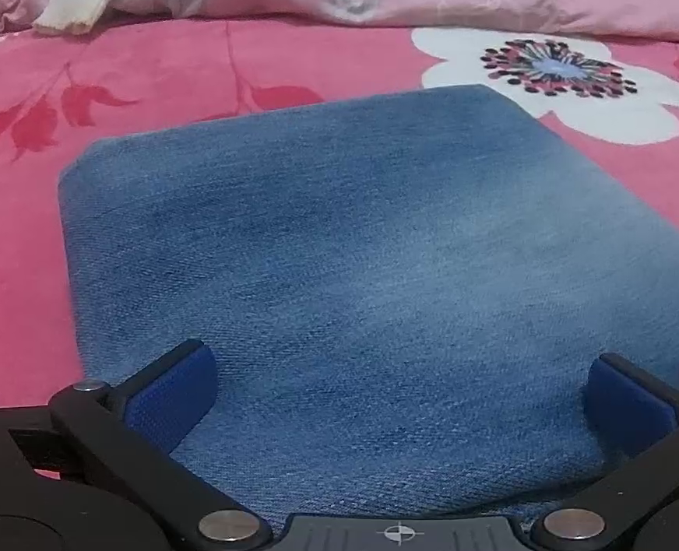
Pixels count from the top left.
Query: Say the depth of pixel x=504, y=296. [inches] Number only.
Result: 6.9
Query: What's the additional depth of pixel x=50, y=142 compared with pixel x=540, y=431? [inches] Number only.
Result: 7.7
Query: depth of pixel x=180, y=143
[inches] Number only.
Result: 8.0
